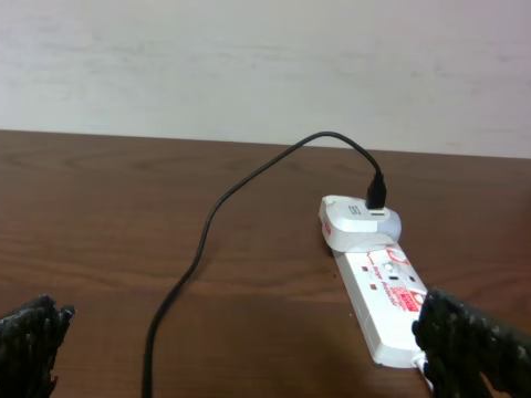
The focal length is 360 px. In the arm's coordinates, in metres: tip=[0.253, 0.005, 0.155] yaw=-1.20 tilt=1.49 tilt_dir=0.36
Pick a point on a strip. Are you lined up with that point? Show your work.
Strip: at (383, 289)
Going straight down, the gripper lands: below the picture
Offset right in the picture ≈ 0.135 m
Offset up in the picture ≈ 0.163 m
Picture right, in the arm's axes = (cos(yaw), sin(yaw)) = (cos(-1.20), sin(-1.20)) = (0.362, -0.932)
Picture up, in the arm's axes = (-sin(yaw), cos(yaw)) = (0.932, 0.362)
Move = offset right × picture right + offset up × picture up = 0.135 × (0.362, -0.932) + 0.163 × (0.932, 0.362) = (0.201, -0.067) m
New position = tip + move = (0.253, 0.005) + (0.201, -0.067) = (0.454, -0.062) m
Length of the move = √(0.201² + (-0.067)²) = 0.212 m
Lined up (within 0.02 m)? 0.212 ≥ 0.02, so no
